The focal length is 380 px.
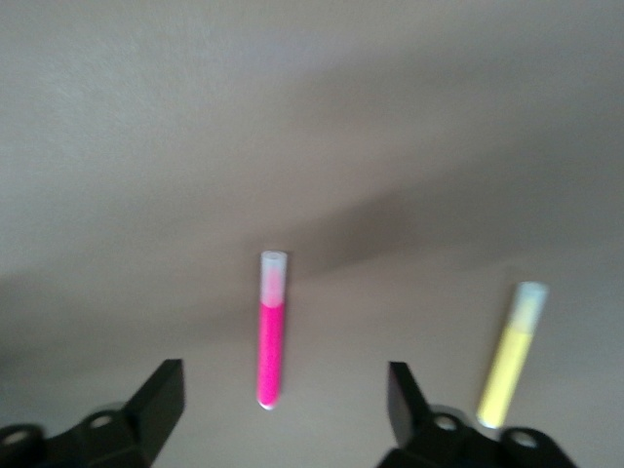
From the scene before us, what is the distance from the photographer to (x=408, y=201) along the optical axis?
237 mm

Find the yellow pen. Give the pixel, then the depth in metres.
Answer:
[510, 354], 0.281 metres

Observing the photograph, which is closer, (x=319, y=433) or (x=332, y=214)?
(x=332, y=214)

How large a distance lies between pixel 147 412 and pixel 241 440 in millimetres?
236

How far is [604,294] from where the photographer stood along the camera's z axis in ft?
0.88

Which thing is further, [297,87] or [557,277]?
[557,277]

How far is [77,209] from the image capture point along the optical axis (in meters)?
0.24

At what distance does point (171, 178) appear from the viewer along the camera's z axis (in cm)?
22.9

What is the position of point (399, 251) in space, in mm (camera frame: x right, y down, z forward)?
(56, 10, 251)

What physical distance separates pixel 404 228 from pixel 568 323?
0.495 feet

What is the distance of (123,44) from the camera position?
7.84 inches

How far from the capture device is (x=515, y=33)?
0.20 metres

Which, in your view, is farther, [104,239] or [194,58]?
[104,239]

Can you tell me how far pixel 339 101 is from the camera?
0.21m

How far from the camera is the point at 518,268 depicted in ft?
0.84

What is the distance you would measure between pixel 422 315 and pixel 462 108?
0.14 meters

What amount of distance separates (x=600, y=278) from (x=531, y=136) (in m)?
0.12

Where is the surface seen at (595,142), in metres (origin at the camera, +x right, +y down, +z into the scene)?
(0.168, -0.055, 0.223)
